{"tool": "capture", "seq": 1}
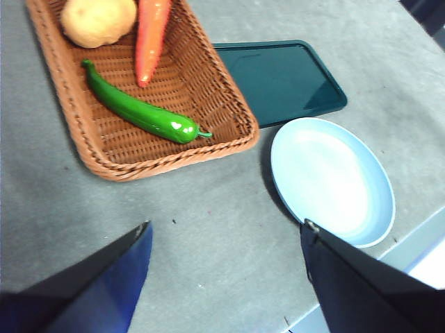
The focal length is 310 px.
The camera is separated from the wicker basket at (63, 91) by 30 cm.
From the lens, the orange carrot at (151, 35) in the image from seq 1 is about 40 cm away.
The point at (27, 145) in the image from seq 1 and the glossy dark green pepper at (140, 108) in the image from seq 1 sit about 12 cm from each other.
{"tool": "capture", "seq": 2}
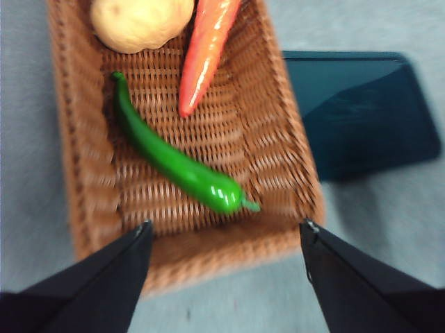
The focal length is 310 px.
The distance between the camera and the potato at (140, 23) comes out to 27 cm.
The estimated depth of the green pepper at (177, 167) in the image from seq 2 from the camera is 26 cm.
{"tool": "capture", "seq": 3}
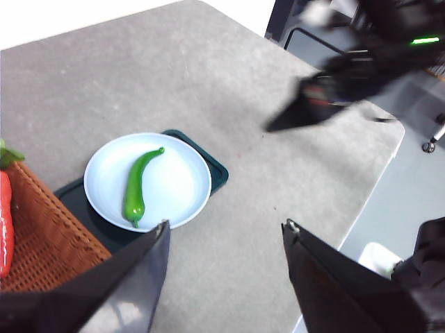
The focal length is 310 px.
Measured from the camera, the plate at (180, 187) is 56 cm away.
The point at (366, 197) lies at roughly 66 cm from the camera.
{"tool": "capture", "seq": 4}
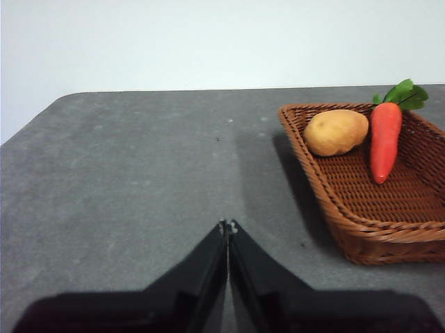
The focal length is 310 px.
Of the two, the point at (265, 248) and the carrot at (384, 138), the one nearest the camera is the point at (265, 248).
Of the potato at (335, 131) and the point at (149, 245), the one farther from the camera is the potato at (335, 131).
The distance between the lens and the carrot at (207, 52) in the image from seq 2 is 30 cm.
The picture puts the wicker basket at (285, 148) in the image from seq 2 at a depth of 29 cm.
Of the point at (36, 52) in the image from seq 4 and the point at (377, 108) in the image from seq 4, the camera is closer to the point at (377, 108) in the image from seq 4.
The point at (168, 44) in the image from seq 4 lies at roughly 71 cm from the camera.
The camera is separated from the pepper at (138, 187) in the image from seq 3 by 52 cm.
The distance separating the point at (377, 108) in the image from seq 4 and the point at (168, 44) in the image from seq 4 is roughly 47 cm.
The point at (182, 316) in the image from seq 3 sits 8 cm from the camera.
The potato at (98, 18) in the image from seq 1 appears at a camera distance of 37 cm.
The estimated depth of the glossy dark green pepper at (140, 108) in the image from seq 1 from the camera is 35 cm.
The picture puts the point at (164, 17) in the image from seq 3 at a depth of 95 cm.
